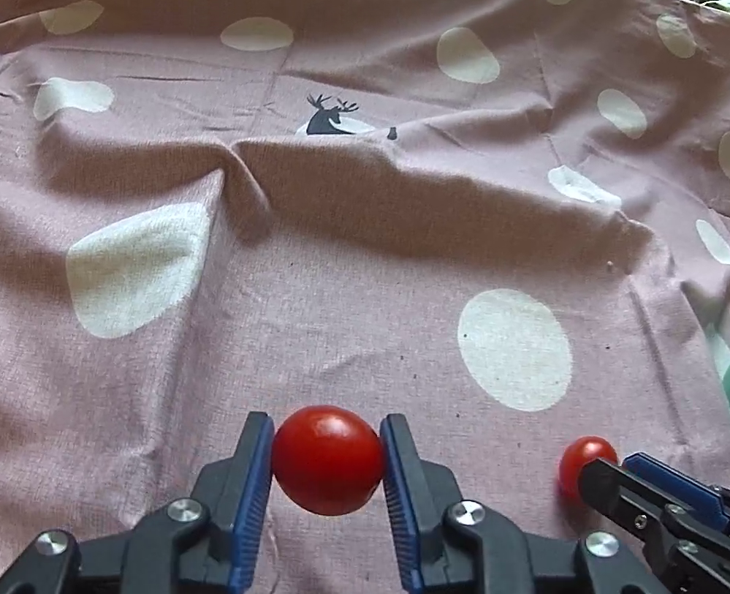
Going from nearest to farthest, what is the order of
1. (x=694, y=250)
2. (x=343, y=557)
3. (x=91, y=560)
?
(x=91, y=560) → (x=343, y=557) → (x=694, y=250)

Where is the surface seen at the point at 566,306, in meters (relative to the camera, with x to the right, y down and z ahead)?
(0.115, 0.005, 0.237)

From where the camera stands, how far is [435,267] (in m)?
0.233

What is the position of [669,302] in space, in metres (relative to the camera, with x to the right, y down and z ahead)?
(0.184, 0.001, 0.225)

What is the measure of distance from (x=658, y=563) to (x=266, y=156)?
0.232m

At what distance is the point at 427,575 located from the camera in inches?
2.49

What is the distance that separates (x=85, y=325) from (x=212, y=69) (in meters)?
0.248

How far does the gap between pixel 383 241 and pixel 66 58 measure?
0.315 m

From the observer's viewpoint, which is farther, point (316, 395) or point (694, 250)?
point (694, 250)

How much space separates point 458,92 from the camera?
0.354 metres

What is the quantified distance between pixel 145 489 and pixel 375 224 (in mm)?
166

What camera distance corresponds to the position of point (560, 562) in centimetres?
6.4

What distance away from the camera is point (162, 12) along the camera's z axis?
13.50 inches

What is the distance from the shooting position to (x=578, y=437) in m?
0.189

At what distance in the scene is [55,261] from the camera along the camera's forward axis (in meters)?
0.156

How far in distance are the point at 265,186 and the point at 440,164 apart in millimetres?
98

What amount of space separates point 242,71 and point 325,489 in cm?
32.0

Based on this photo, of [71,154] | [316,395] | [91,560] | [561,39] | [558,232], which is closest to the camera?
[91,560]

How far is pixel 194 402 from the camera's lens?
0.148 metres

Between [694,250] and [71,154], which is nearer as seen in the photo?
[71,154]

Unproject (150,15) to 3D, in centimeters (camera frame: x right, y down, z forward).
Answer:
(-20.3, -27.9, 33.9)

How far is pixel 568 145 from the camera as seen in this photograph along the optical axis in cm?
36.2

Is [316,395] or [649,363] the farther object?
[649,363]
